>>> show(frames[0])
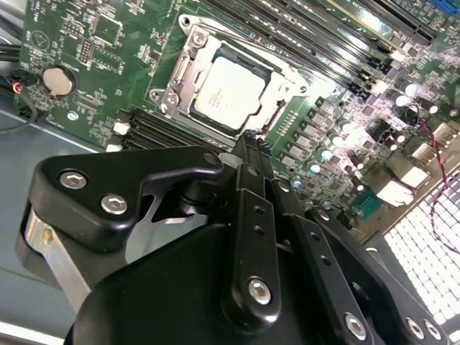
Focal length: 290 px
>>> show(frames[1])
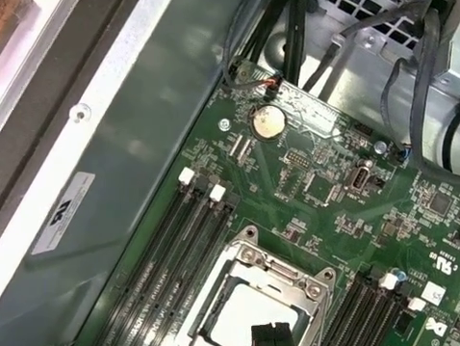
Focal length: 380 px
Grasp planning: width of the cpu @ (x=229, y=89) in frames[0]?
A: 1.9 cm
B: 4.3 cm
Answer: B
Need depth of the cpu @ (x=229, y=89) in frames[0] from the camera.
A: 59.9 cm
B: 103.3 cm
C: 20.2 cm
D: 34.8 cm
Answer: C
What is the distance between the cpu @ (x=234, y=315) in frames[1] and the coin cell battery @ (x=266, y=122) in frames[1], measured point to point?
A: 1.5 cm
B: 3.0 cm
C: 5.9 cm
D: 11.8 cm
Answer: D
